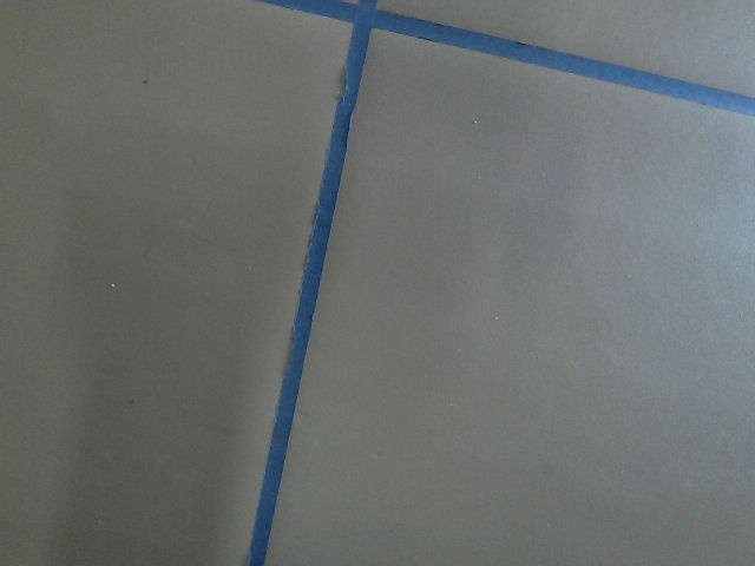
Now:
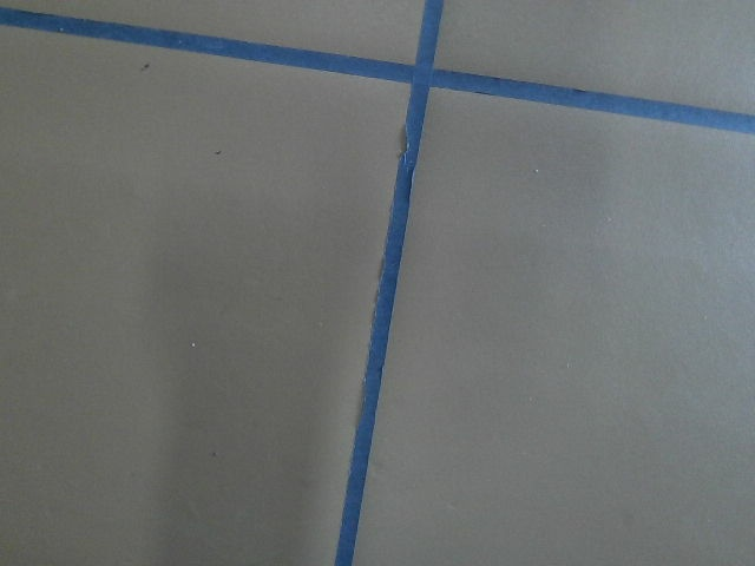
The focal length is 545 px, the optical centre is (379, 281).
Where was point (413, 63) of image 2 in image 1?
[355, 1]
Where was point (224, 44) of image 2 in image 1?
out of view
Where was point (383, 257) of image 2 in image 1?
[318, 202]
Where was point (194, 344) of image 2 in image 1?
[113, 285]
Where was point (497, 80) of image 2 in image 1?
[440, 26]
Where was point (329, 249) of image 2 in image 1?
[261, 191]
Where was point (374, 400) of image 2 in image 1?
[303, 348]
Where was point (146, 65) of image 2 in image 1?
out of view
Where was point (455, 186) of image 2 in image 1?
[394, 133]
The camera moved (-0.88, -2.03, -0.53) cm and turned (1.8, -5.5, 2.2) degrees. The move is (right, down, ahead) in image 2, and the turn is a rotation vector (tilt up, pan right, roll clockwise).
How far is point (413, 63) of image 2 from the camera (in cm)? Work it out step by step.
In image 1: (355, 1)
Lens distortion: small
Corrected for the turn = (355, 1) rotated by (-1.8, 5.5, -2.2) degrees = (397, 23)
Parallax in y = 23 - 63 = -40 px
Pixels from centre = 23 - 281 = -258 px
Depth = (focal length * move down - pixels from centre * move ahead) / parallax = (545 * (-2.03) - (-258) * (-0.53)) / (-40) = (-1106.35 - 136.74) / (-40) = -1243.09 / (-40) = 31.1 cm
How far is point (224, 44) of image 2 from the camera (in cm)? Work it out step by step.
In image 1: out of view, so can't triangulate
Depth by eye ≈ 31.3 cm
